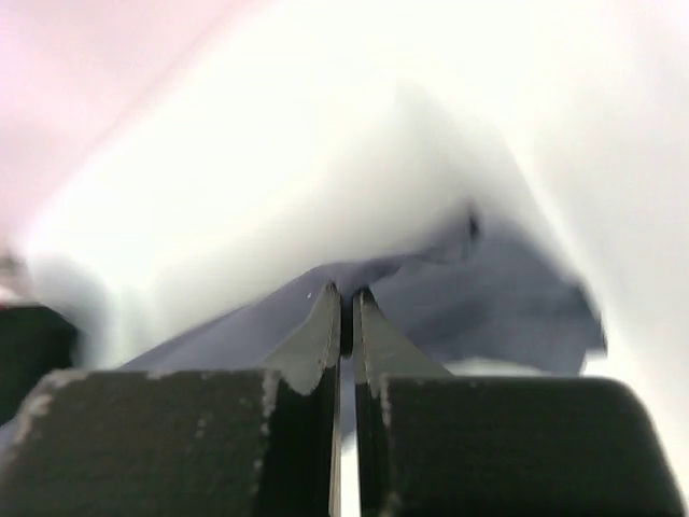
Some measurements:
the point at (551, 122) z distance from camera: 26.6cm
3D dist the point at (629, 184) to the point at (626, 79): 6.3cm
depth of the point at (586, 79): 25.7cm
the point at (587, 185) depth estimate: 26.0cm
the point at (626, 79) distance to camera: 24.9cm
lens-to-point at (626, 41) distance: 24.8cm
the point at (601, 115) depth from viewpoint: 25.5cm
